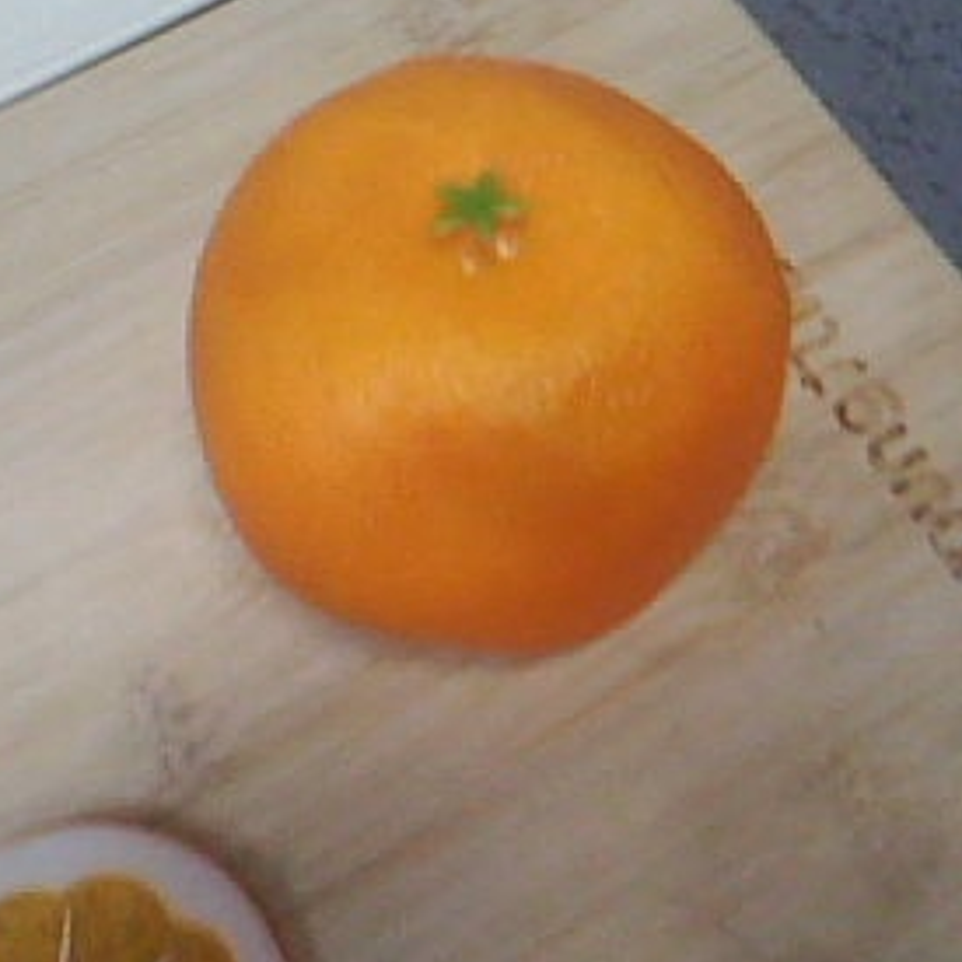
Not the length, the width: how wide is the orange, in centimetres? Leave out the unit.

7.2

